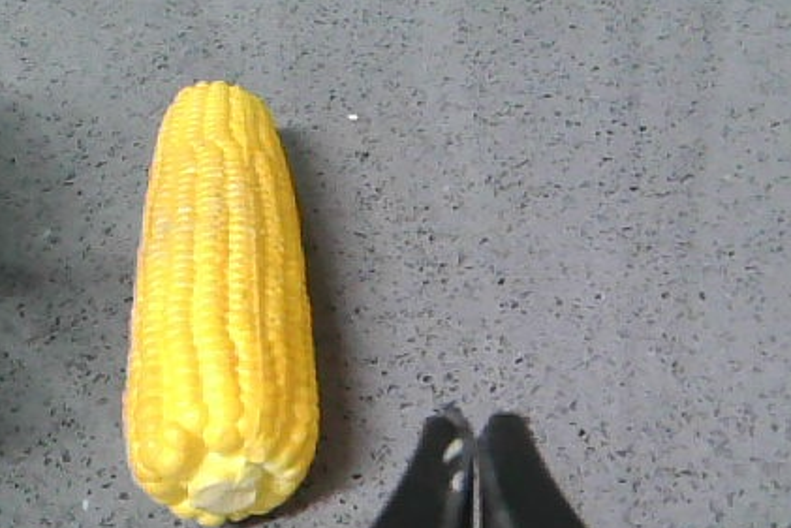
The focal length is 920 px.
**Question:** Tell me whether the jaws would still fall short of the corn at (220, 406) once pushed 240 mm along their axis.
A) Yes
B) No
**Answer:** B

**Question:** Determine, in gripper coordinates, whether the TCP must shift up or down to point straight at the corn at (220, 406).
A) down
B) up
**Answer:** A

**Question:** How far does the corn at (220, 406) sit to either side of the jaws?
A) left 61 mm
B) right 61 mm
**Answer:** A

